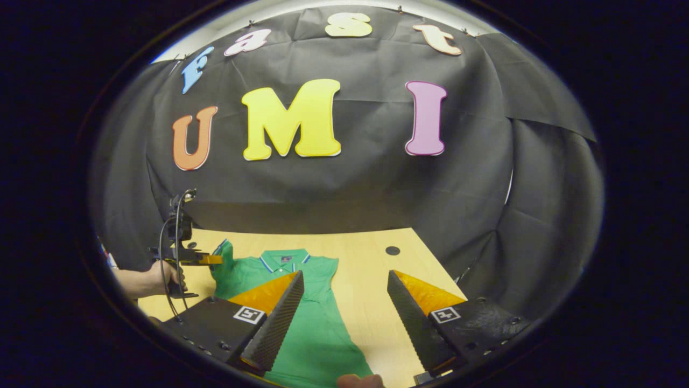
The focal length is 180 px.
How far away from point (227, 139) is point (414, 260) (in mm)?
840

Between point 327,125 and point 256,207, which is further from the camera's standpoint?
point 256,207

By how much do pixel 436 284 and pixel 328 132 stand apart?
2.082 ft

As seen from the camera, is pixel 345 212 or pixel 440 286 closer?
pixel 440 286

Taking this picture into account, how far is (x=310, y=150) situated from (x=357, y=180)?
194mm

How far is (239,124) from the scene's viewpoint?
477 millimetres

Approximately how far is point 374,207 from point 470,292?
76.8 cm

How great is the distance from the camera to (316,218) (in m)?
0.652

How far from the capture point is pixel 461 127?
0.483 metres

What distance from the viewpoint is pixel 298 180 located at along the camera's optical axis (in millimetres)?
567

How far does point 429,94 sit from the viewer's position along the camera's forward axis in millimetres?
439

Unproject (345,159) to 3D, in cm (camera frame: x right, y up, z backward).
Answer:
(0.0, 14.6, -54.7)

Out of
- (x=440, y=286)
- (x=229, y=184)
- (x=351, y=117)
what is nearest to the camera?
(x=440, y=286)

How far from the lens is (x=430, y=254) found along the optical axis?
21.55 inches

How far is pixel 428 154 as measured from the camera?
540 millimetres

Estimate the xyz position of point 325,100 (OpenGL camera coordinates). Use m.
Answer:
(-0.063, 0.360, -0.468)

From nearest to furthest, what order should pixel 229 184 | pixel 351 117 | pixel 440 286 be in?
pixel 440 286, pixel 351 117, pixel 229 184

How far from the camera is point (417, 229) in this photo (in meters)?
0.714

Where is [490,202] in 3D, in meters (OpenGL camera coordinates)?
(0.629, -0.020, -0.544)

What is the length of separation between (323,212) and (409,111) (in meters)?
0.516

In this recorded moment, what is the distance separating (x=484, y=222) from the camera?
1.856 ft

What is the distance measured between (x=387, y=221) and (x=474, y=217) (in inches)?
15.76

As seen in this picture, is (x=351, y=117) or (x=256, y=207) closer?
(x=351, y=117)
